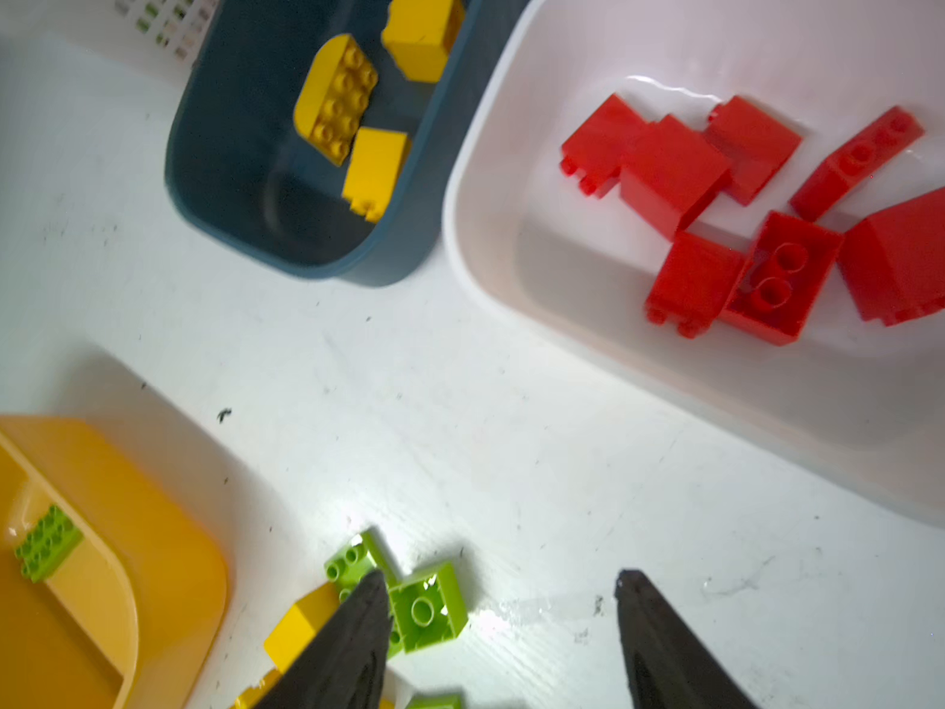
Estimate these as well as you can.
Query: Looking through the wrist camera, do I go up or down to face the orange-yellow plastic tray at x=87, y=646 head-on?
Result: down
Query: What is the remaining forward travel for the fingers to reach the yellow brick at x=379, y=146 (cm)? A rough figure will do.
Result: 20 centimeters
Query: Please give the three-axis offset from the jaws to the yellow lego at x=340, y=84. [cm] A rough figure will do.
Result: 10 centimeters to the left, then 12 centimeters up, then 24 centimeters forward
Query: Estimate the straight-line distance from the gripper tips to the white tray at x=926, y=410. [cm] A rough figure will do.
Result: 22 centimeters
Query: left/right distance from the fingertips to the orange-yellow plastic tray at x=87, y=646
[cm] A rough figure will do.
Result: 30 centimeters to the left
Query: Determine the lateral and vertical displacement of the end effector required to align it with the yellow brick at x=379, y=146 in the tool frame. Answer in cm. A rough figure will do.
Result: 7 centimeters to the left, then 9 centimeters up
